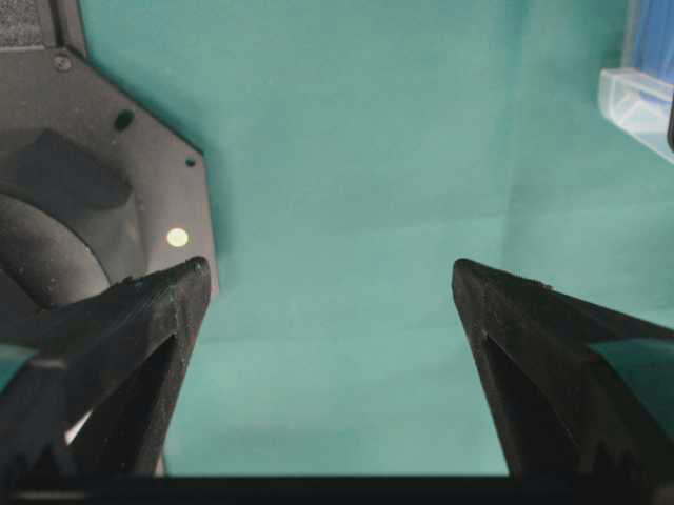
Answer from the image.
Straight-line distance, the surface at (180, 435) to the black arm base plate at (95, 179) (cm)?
roughly 20.2 centimetres

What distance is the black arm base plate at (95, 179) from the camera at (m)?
roughly 0.369 metres

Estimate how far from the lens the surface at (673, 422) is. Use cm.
roughly 8.8 centimetres

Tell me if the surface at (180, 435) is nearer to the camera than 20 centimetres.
no

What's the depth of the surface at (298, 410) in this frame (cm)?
roughly 47.5 centimetres

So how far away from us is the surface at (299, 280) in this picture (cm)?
roughly 42.6 centimetres

